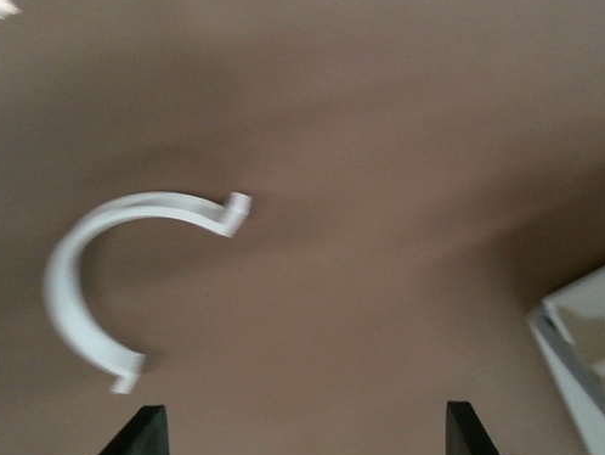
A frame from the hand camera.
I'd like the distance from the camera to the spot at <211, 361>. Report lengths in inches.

about 16.2 inches

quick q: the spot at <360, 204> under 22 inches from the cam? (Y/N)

Y

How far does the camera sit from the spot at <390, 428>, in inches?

about 18.4 inches

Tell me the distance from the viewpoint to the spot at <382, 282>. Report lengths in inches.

about 15.3 inches

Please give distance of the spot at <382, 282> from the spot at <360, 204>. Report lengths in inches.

about 2.9 inches

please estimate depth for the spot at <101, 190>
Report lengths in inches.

about 13.3 inches

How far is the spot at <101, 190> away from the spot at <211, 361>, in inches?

about 6.7 inches

